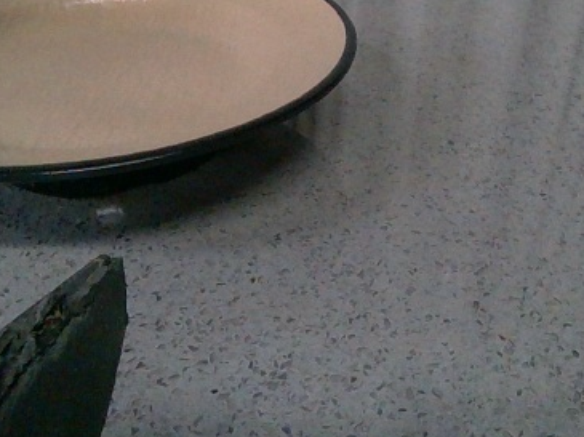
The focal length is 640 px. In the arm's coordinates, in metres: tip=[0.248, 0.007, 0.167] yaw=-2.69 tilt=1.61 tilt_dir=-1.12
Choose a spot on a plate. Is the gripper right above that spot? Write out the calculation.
Plate: at (80, 53)
Spot straight below the gripper: below the image
Offset right in the image ≈ -0.133 m
Offset up in the image ≈ 0.228 m
Image right, in the arm's axes = (cos(yaw), sin(yaw)) = (cos(-2.69), sin(-2.69)) = (-0.900, -0.436)
Image up, in the arm's axes = (-sin(yaw), cos(yaw)) = (0.436, -0.900)
Move = offset right * image right + offset up * image up = -0.133 * (-0.900, -0.436) + 0.228 * (0.436, -0.900) = (0.219, -0.147) m
Target = tip + move = (0.248, 0.007) + (0.219, -0.147) = (0.467, -0.140) m
Distance to move = sqrt(0.219^2 + (-0.147)^2) = 0.264 m
Lined up (within 0.02 m)? 0.264 >= 0.02, so no
